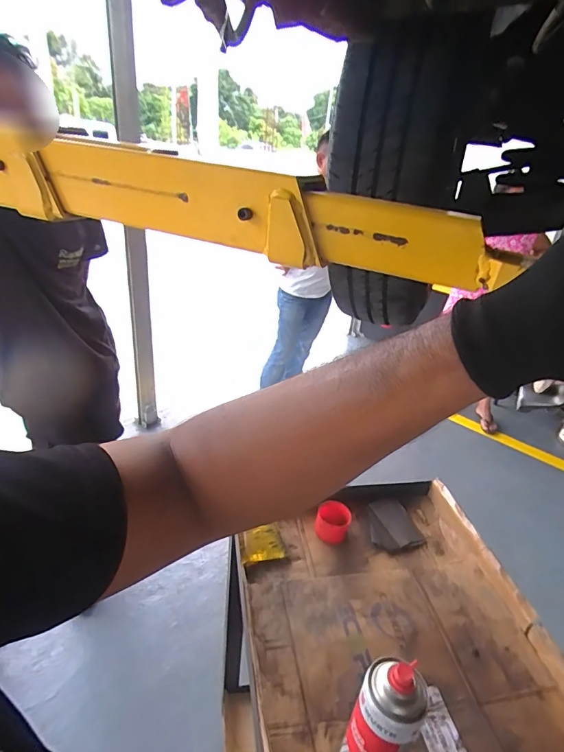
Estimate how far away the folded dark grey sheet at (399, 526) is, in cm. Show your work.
Opposite edges: (369, 535), (423, 536)
True size ≈ 10.9 cm
Size in pixels = √((423 − 369)² + (536 − 535)²) = 54 px
Focal length ≈ 430 px
Distance = focal length × true size / size in pixels = 430 × 10.9 / 54 = 86.8 cm
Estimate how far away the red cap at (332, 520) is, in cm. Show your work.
Opposite edges: (332, 500), (332, 545)
True size ≈ 8.8 cm
Size in pixels = 545 − 500 = 45 px
Distance = focal length × true size / size in pixels = 430 × 8.8 / 45 = 84.1 cm
